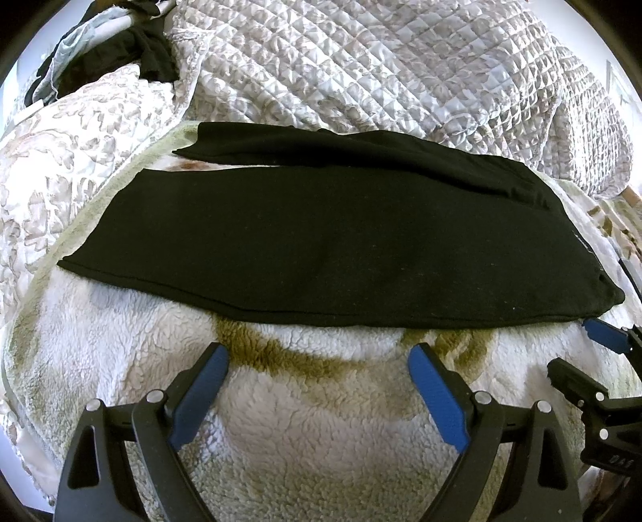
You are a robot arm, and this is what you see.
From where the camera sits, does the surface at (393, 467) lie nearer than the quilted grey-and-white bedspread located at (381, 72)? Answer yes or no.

yes

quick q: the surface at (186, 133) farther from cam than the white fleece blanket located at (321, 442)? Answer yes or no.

yes

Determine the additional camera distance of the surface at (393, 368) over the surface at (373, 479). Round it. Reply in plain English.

The surface at (393, 368) is 4 centimetres farther back.

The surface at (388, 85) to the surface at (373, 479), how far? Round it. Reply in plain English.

Approximately 51 centimetres.

